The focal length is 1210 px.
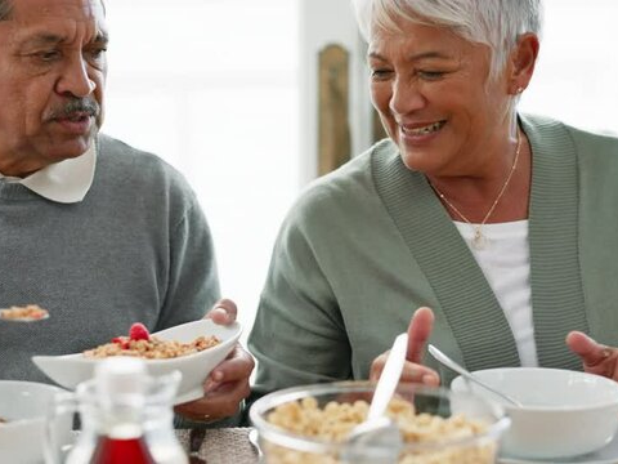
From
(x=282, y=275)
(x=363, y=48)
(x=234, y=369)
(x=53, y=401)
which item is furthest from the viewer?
(x=363, y=48)

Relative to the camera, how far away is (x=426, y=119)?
1.92 meters

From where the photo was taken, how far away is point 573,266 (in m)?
1.96

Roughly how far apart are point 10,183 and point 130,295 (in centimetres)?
27

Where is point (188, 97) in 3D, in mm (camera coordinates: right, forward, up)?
(-344, 3436, 384)

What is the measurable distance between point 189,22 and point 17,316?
6.61 ft

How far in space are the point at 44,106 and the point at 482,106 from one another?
2.30 ft

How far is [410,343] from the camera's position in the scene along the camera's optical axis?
5.26ft

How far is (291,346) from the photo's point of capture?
197 cm

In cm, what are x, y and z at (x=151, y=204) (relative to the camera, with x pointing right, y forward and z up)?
(-27, 206, 5)

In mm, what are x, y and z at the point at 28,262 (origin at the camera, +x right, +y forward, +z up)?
(-453, 1935, -49)

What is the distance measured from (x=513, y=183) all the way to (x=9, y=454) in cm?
106

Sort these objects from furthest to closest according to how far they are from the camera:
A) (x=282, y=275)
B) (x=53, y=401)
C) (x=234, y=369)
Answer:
(x=282, y=275) → (x=234, y=369) → (x=53, y=401)

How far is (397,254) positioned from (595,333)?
0.34 meters

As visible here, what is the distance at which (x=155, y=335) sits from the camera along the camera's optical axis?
1.73 meters

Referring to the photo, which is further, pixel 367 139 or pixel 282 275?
pixel 367 139

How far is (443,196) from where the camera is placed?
2.04 metres

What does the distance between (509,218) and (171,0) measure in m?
1.64

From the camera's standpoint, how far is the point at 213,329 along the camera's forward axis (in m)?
1.73

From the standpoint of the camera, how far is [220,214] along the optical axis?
355 centimetres

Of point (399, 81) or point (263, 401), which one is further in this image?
point (399, 81)

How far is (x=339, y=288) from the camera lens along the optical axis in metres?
1.95

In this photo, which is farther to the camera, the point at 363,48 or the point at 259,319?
the point at 363,48
